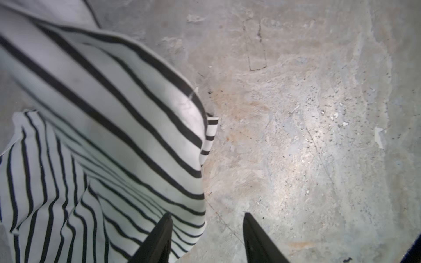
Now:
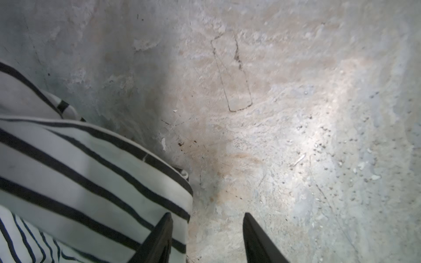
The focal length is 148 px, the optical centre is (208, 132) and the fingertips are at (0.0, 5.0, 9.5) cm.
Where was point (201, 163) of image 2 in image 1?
[224, 108]
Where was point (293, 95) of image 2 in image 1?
[294, 62]
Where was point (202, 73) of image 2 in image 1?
[234, 42]
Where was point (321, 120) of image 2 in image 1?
[311, 81]
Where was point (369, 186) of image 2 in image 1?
[341, 130]
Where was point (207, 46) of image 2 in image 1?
[240, 24]
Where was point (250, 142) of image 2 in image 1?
[262, 94]
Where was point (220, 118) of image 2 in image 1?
[243, 74]
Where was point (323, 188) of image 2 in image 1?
[311, 131]
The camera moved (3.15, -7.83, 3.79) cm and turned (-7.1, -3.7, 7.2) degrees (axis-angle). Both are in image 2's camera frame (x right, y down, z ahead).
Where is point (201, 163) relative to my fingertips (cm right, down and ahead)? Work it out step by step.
In image 1: (224, 108)
Lens distortion: small
Corrected for the turn = (224, 108) rotated by (7.1, 3.7, -7.2) degrees = (230, 86)
Parallax in y = 86 - 163 = -77 px
Pixels from centre = 86 - 132 = -46 px
Depth = (focal length × move down - pixels from centre × move ahead) / parallax = (148 × (-7.83) - (-46) × 3.79) / (-77) = (-1158.84 - (-174.34)) / (-77) = -984.5 / (-77) = 12.8 cm
Right of the camera ≈ -0.6 cm
Down from the camera ≈ 2.5 cm
From the fingertips = (right, down, depth) - fingertips = (-0.6, 2.5, 12.8) - (0.0, 5.0, 9.5) = (-0.6, -2.5, 3.3) cm
If I closed now, would that point be between the fingertips? no
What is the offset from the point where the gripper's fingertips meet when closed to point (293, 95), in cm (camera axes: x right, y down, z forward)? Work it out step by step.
In image 1: (294, 62)
Lens distortion: small
Corrected for the turn = (294, 62) rotated by (7.1, 3.7, -7.2) degrees = (303, 22)
Parallax in y = 22 - 95 = -73 px
Pixels from centre = 22 - 132 = -110 px
Depth = (focal length × move down - pixels from centre × move ahead) / parallax = (148 × (-7.83) - (-110) × 3.79) / (-73) = (-1158.84 - (-416.9)) / (-73) = -741.94 / (-73) = 10.2 cm
Right of the camera ≈ 5.9 cm
Down from the camera ≈ -2.4 cm
From the fingertips = (right, down, depth) - fingertips = (5.9, -2.4, 10.2) - (0.0, 5.0, 9.5) = (5.9, -7.4, 0.7) cm
If I closed now, would that point be between the fingertips? no
